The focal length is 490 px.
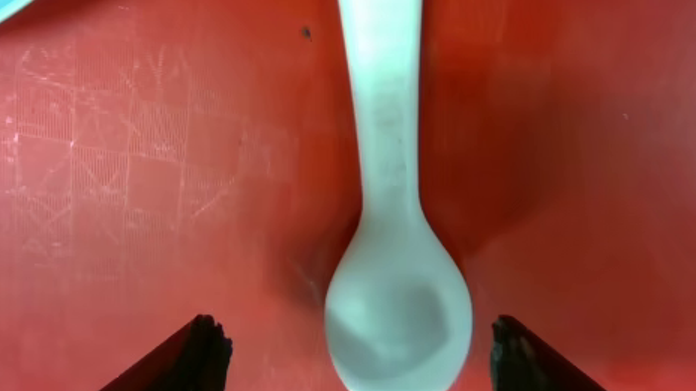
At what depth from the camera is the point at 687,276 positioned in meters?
0.12

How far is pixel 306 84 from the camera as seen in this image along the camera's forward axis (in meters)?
0.10

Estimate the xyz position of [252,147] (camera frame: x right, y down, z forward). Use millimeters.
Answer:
(-21, -11, 108)

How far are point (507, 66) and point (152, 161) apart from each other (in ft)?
0.26

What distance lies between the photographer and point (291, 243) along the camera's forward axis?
0.12m

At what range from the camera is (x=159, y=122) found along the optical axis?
0.348ft

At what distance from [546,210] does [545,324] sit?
3.0cm

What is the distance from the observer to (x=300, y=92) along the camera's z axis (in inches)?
4.07

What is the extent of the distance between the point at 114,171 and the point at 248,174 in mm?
30

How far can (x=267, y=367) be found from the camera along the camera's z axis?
4.99 inches

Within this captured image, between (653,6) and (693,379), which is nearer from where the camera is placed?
(653,6)

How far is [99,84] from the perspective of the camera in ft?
0.34

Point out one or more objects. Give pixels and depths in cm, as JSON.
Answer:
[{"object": "spoon", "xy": [389, 198], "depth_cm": 10.7}]

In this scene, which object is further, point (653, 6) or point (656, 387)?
point (656, 387)

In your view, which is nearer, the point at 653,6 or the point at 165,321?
the point at 653,6

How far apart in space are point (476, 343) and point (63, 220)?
0.10 m

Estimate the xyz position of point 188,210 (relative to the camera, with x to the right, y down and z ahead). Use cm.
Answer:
(-3.7, 0.3, 11.3)

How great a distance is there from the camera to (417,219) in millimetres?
110
